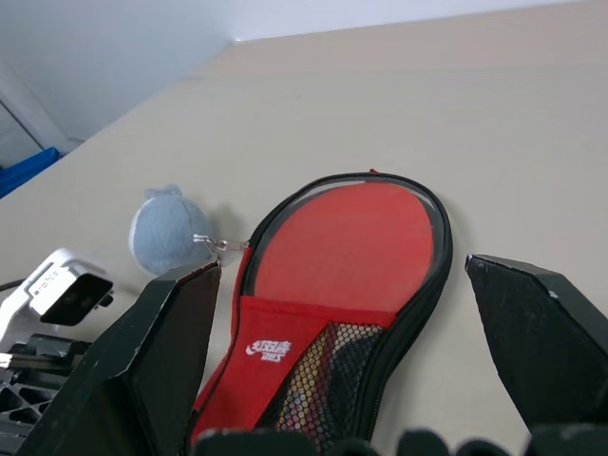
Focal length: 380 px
The surface at <79, 258> from the surface at <66, 299>, distance? Answer in mm. Roughly is fine.

I get 30mm.

Distance of the surface at <92, 291> from the lens? Answer in mm. Roughly is fine.

Approximately 261mm.

So how far away from us is the surface at <85, 283> in this picture? Answer in mm. Roughly is fine.

253mm or so.

The surface at <402, 321> from the surface at <92, 291>, distance? Answer in mm. Roughly is fine.

The distance is about 212mm.

If you measured from the camera, would the surface at <388, 334> or the surface at <199, 277> be closer?

The surface at <199, 277>, it seems.

Compute the depth of the surface at <79, 258> in camera coordinates. Answer in mm. Roughly is fine.

Estimated at 262mm.

The surface at <66, 299> — depth? Answer in mm. Roughly is fine.

247mm or so.

